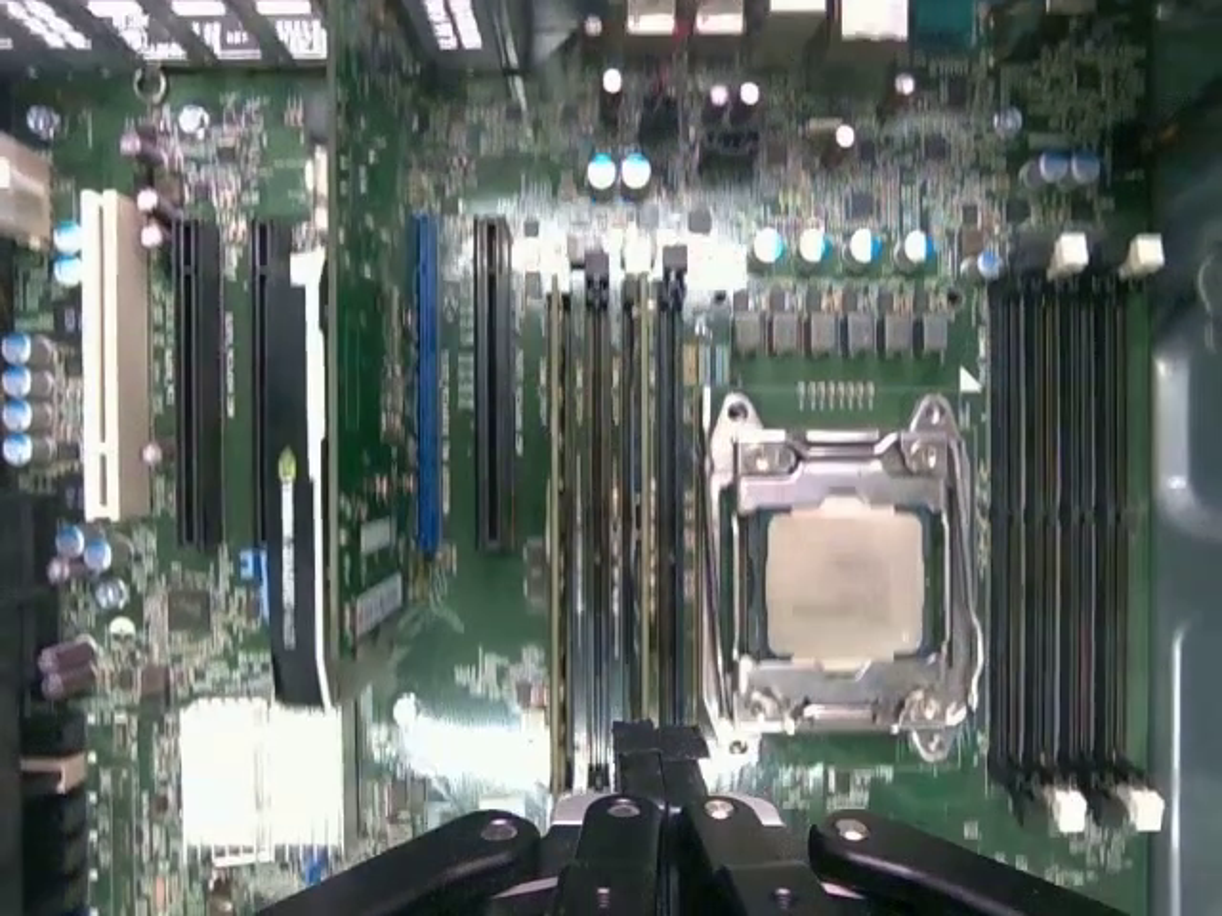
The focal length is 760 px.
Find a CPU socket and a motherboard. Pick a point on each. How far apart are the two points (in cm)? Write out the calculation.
CPU socket: at (842, 624), depth ≈ 20.6 cm
Motherboard: at (676, 373), depth ≈ 21.0 cm
Offset in the image plane ≈ 8.3 cm
Depth offset = 21.0 - 20.6 = 0.4 cm
Distance = √(offset in the image plane² + depth offset²) = √(8.3² + 0.4²) = 8.3 cm
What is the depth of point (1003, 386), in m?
0.21
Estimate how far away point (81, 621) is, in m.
0.21
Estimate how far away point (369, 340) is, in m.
0.16
